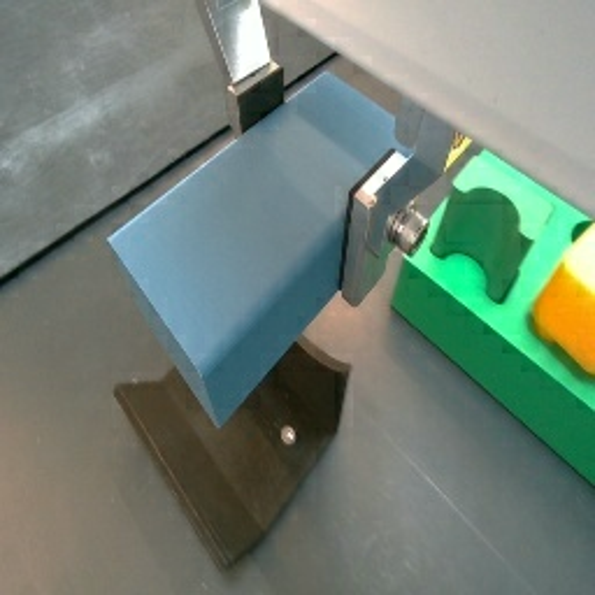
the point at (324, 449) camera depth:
26.6 centimetres
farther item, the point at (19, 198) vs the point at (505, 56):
the point at (19, 198)
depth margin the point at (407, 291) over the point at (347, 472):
4.4 centimetres
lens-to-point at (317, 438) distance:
26.3 centimetres
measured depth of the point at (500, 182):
25.2 centimetres
